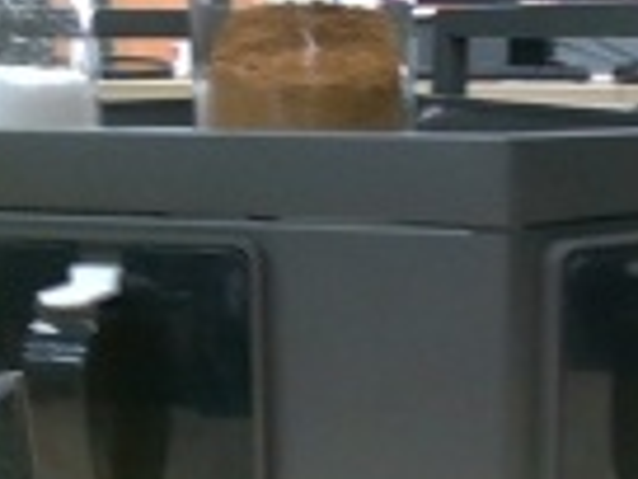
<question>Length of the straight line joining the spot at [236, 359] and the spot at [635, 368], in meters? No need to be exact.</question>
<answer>0.08 m</answer>
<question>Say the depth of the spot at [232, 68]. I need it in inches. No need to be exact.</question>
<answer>9 in</answer>
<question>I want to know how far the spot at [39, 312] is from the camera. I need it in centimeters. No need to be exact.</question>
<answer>20 cm</answer>
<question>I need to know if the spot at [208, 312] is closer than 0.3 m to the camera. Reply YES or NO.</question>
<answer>YES</answer>
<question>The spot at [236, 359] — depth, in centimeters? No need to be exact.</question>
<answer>20 cm</answer>
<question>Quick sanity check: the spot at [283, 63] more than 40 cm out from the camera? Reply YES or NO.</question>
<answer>NO</answer>
